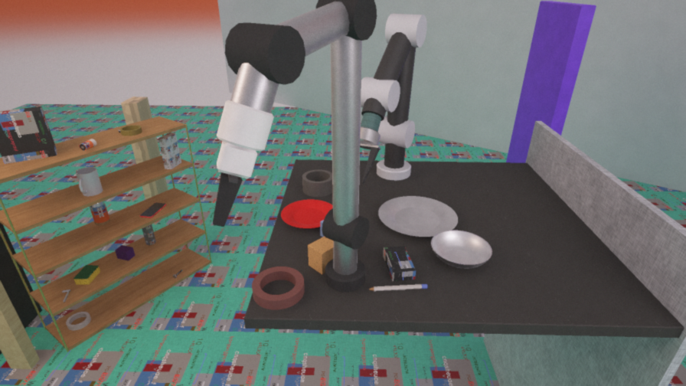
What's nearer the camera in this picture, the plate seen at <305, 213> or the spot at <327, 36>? Closer: the spot at <327, 36>
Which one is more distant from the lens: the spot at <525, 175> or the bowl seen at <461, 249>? Probably the spot at <525, 175>.
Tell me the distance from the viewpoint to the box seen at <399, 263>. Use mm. It's roughly 909 millimeters from the lens.
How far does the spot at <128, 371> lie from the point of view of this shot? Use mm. The depth is 1769 millimeters.
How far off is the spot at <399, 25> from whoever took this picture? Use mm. 1159 millimeters.
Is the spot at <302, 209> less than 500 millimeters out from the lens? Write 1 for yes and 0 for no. 0
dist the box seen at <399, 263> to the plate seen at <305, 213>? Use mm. ~349 millimeters
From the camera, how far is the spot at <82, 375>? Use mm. Maybe 1751 millimeters.
